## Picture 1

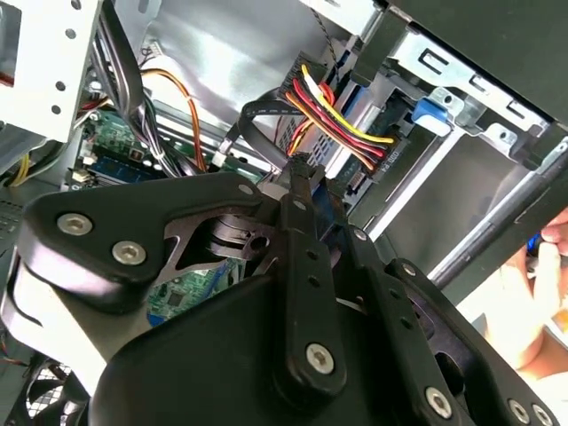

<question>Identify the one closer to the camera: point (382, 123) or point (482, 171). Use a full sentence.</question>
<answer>Comparing point (382, 123) with point (482, 171), the nearer to the camera is point (382, 123).</answer>
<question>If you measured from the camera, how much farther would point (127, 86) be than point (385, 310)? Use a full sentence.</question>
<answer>Along the depth axis, point (127, 86) lies beyond point (385, 310) by 0.084 m.</answer>
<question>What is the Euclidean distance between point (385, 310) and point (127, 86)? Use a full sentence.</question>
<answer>Point (385, 310) and point (127, 86) are 0.156 m apart.</answer>
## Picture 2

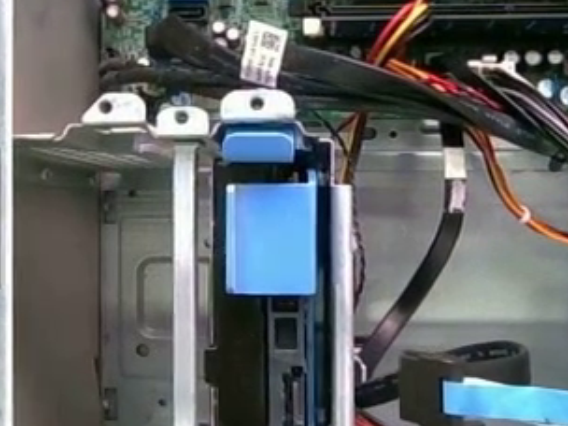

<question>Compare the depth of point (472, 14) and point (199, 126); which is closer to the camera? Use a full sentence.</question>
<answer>Measured from the camera, the closer of point (472, 14) and point (199, 126) is point (199, 126).</answer>
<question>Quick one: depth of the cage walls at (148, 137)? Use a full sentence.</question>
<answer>Relative to the camera, the cage walls at (148, 137) sit at a depth of 0.185 m.</answer>
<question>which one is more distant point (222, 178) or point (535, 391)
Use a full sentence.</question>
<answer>Of the pair point (222, 178) and point (535, 391), the one farther out is point (222, 178).</answer>
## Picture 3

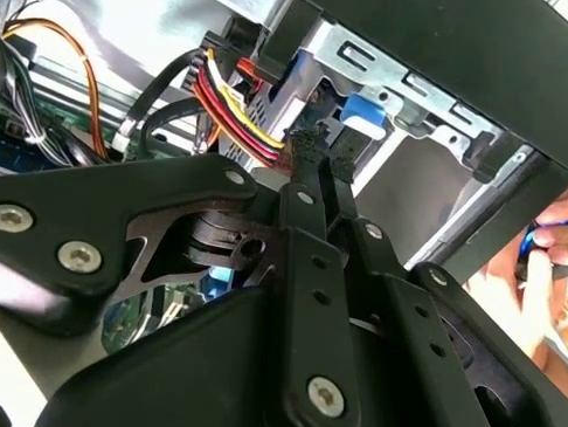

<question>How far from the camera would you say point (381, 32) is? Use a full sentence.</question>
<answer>Seen from the camera, point (381, 32) lies at a depth of 0.134 m.</answer>
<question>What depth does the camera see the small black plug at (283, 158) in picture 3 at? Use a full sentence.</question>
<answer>The small black plug at (283, 158) in picture 3 sits 0.153 m from the camera.</answer>
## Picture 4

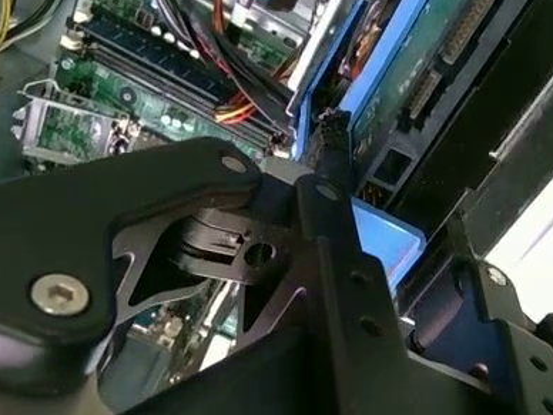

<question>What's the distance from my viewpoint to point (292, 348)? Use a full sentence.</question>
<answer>From the lens, point (292, 348) is about 0.079 m away.</answer>
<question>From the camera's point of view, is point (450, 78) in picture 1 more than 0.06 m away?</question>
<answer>yes</answer>
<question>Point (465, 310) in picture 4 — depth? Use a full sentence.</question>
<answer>Seen from the camera, point (465, 310) in picture 4 lies at a depth of 0.114 m.</answer>
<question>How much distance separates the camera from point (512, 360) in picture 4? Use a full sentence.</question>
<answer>From the lens, point (512, 360) in picture 4 is about 0.087 m away.</answer>
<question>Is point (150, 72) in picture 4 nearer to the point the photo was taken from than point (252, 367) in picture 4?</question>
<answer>no</answer>
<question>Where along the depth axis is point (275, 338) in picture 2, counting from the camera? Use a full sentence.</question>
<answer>Relative to the camera, point (275, 338) in picture 2 sits at a depth of 0.180 m.</answer>
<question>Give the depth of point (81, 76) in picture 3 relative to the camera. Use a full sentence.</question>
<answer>Measured from the camera, point (81, 76) in picture 3 is 0.296 m away.</answer>
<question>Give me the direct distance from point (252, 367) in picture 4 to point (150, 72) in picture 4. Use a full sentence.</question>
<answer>The distance from point (252, 367) in picture 4 to point (150, 72) in picture 4 is 0.316 m.</answer>
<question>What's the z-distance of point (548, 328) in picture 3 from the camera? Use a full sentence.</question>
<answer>The image puts point (548, 328) in picture 3 at a depth of 0.429 m.</answer>
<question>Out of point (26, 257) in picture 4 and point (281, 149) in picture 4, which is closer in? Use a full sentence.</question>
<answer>Of the two, point (26, 257) in picture 4 and point (281, 149) in picture 4, the one nearest the camera is point (26, 257) in picture 4.</answer>
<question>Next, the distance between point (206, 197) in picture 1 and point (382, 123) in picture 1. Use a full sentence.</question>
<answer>Going straight from point (206, 197) in picture 1 to point (382, 123) in picture 1 covers 0.106 m.</answer>
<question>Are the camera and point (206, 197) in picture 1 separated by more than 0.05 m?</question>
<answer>yes</answer>
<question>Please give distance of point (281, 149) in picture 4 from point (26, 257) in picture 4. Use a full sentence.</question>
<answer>Taking depth into account, point (281, 149) in picture 4 and point (26, 257) in picture 4 are 0.314 m apart.</answer>
